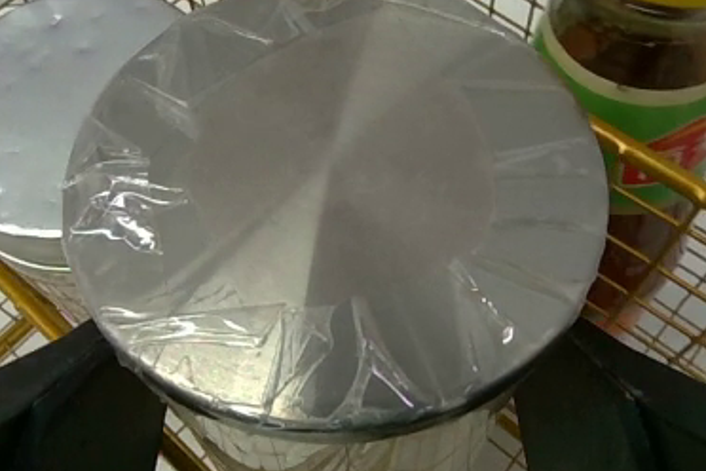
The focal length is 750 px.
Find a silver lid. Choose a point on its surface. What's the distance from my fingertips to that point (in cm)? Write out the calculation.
Where the fingertips would meet: pixel (339, 301), depth ≈ 14.9 cm
Silver lid: pixel (334, 198), depth ≈ 9.1 cm
Ahead = object depth - fingertip depth = 9.1 - 14.9 = -5.8 cm
Right of the fingertips ≈ -0.1 cm
Down from the fingertips ≈ -2.1 cm
Total distance = √(ahead² + right² + down²) = √((-5.8)² + (-0.1)² + (-2.1)²) = 6.2 cm
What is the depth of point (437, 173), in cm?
9.1
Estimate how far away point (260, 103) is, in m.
0.096
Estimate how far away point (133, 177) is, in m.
0.094
